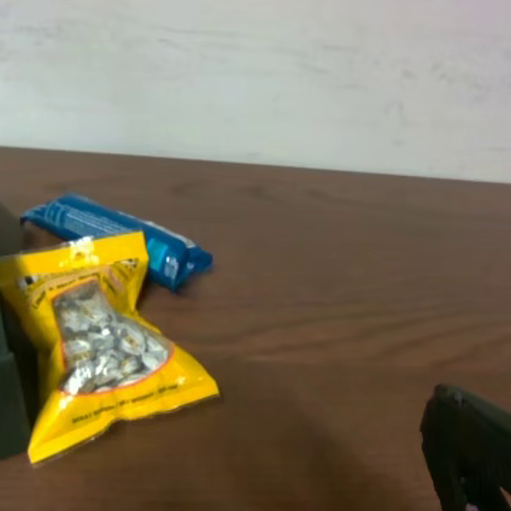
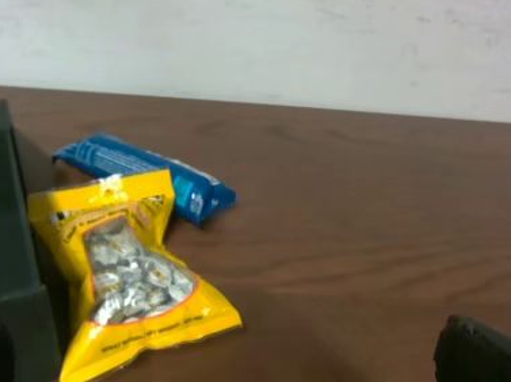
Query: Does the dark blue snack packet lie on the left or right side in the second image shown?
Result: left
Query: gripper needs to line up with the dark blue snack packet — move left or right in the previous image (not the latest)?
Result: left
